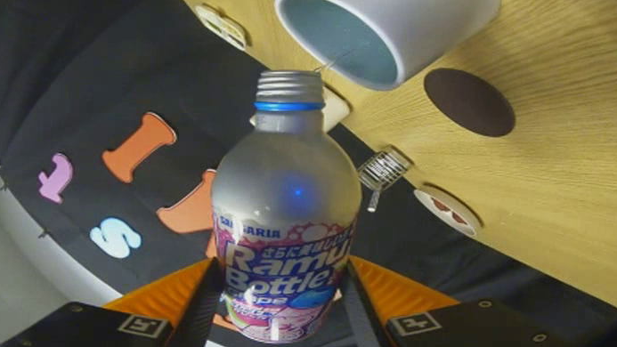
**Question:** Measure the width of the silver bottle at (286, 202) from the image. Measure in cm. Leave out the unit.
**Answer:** 5.9

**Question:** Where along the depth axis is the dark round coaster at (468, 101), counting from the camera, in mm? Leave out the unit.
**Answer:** 225

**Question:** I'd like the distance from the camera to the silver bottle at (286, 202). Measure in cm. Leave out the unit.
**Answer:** 10.0

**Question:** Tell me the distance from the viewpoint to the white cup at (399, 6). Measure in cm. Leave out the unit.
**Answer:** 8.5

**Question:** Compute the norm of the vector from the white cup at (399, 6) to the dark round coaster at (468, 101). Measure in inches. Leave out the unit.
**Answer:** 7.8

